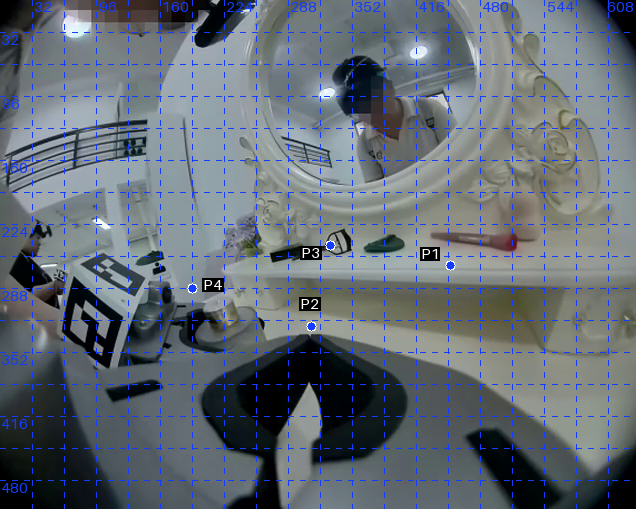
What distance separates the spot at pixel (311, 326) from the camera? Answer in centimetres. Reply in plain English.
It's roughly 24.2 centimetres from the lens.
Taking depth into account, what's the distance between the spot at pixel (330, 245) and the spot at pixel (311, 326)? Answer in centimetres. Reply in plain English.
My estimate is 12.7 centimetres.
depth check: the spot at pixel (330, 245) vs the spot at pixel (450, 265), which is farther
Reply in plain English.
the spot at pixel (330, 245)
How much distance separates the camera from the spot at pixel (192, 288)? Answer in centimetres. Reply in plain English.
The depth is 87.0 centimetres.
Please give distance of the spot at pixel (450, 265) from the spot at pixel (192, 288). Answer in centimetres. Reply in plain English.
About 117.4 centimetres apart.
